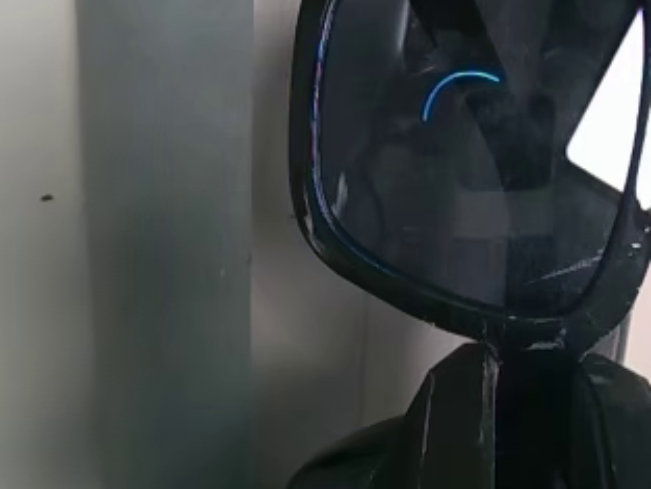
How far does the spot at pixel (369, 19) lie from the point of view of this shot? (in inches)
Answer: I'd say 4in.
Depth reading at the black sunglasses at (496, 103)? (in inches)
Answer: Looks like 4in.
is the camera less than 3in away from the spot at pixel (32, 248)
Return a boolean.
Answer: false
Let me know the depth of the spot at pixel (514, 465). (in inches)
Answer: I'd say 5in.
